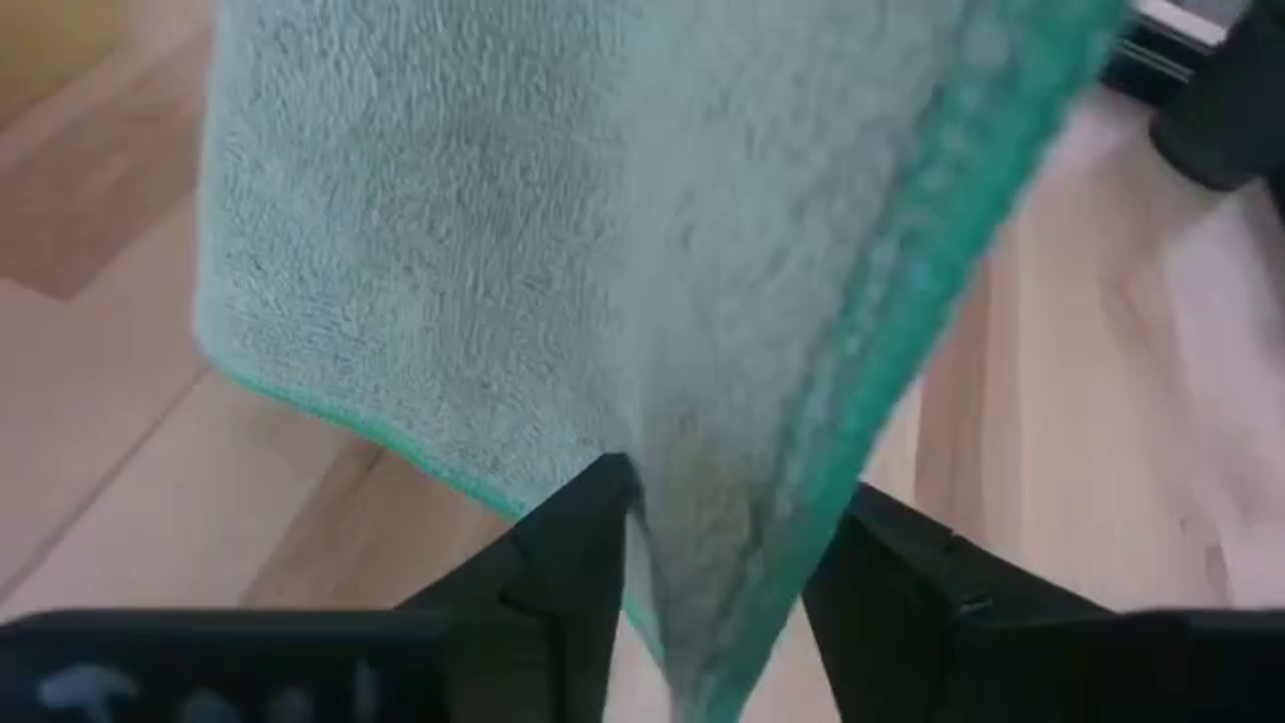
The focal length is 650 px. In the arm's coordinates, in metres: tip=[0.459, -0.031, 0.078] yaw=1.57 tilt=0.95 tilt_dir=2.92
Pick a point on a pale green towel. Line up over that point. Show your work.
Pale green towel: pixel (599, 221)
Where the gripper would land: (710, 476)
Error right in the picture ≈ -0.024 m
Error up in the picture ≈ 0.037 m
Picture right, in the arm's axes = (cos(yaw), sin(yaw)) = (cos(1.57), sin(1.57)) = (0.001, 1.000)
Picture up, in the arm's axes = (-sin(yaw), cos(yaw)) = (-1.000, 0.001)
Move = error right × picture right + error up × picture up = -0.024 × (0.001, 1.000) + 0.037 × (-1.000, 0.001) = (-0.037, -0.024) m
Target = tip + move = (0.459, -0.031) + (-0.037, -0.024) = (0.422, -0.055) m
Distance to move = √((-0.037)² + (-0.024)²) = 0.044 m
Already lined up (within 0.02 m)? 0.044 ≥ 0.02, so no
